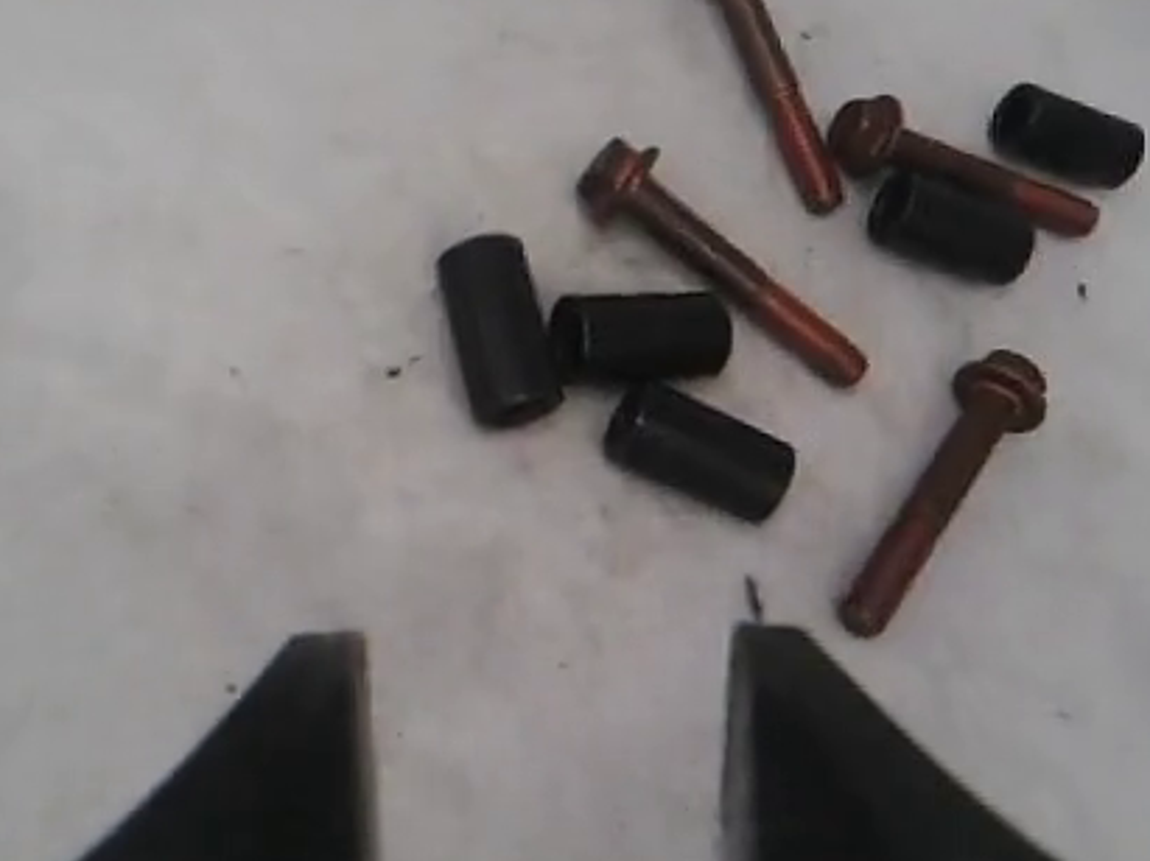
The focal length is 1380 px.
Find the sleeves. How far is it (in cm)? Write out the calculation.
Pixel: (642, 331)
Edges: (552, 340), (731, 336)
Size in pixels = √((731 - 552)² + (340 - 336)²) = 179 px
Physical size ≈ 3.2 cm
Distance = focal length × physical size / size in pixels = 1380 × 3.2 / 179 = 24.7 cm
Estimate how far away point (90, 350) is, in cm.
21.1
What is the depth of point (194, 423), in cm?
21.3
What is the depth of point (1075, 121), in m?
0.298
